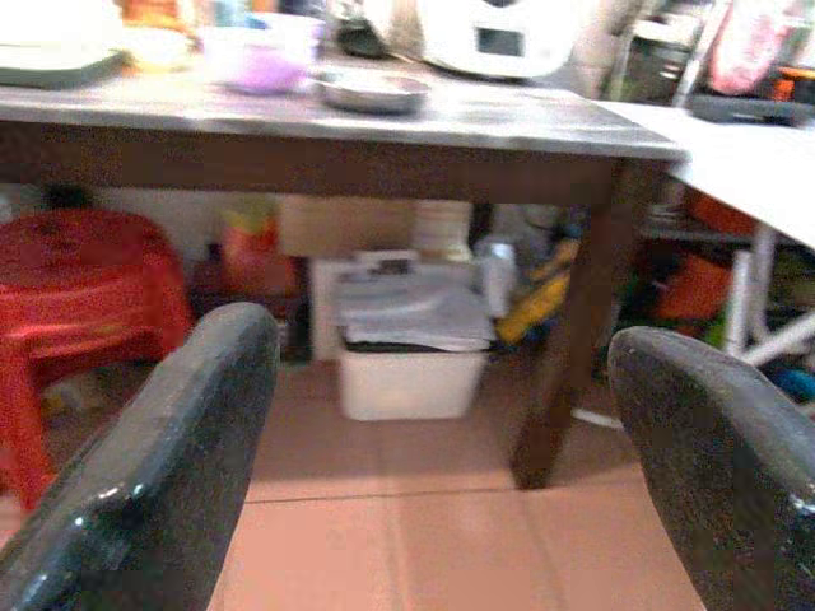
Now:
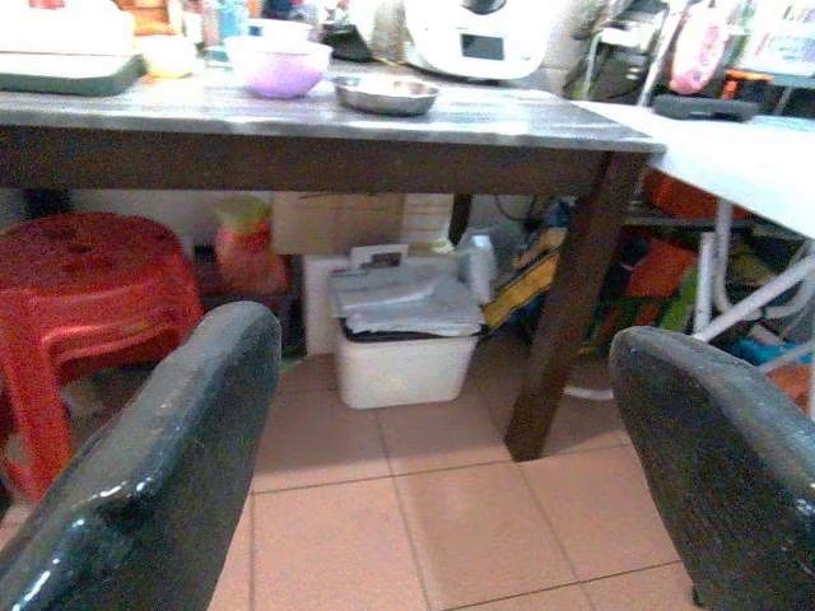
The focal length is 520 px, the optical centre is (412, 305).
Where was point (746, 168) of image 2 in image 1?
[780, 182]
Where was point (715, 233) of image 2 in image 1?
[752, 251]
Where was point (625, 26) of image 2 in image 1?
[666, 19]
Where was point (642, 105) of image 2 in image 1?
[681, 106]
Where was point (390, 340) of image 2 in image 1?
[391, 352]
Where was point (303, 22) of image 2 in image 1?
[315, 17]
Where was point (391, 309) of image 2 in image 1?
[395, 319]
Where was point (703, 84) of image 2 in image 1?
[752, 84]
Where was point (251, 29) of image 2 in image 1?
[252, 23]
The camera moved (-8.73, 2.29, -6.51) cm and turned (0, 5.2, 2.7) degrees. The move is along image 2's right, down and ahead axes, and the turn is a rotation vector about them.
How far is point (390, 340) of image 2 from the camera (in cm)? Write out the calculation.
Match in image 1: (391, 352)
Lens distortion: small
With the camera's turn undone = (391, 352) rotated by (0, -5.2, -2.7) degrees = (346, 354)
Shift in x = 346 − 390 = -44 px
Pixels from centre = 346 − 412 = -66 px
Depth = (focal length × move right − pixels from centre × move ahead) / shift = (520 × (-8.73) − (-66) × (-6.51)) / (-44) = (-4539.6 − 429.66) / (-44) = -4969.26 / (-44) = 112.9 cm
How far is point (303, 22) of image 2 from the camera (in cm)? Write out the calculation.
Match in image 1: (315, 17)
Lens distortion: small
With the camera's turn undone = (315, 17) rotated by (0, -5.2, -2.7) degrees = (251, 17)
Shift in x = 251 − 303 = -52 px
Pixels from centre = 251 − 412 = -161 px
Depth = (focal length × move right − pixels from centre × move ahead) / shift = (520 × (-8.73) − (-161) × (-6.51)) / (-52) = (-4539.6 − 1048.11) / (-52) = -5587.71 / (-52) = 107.5 cm
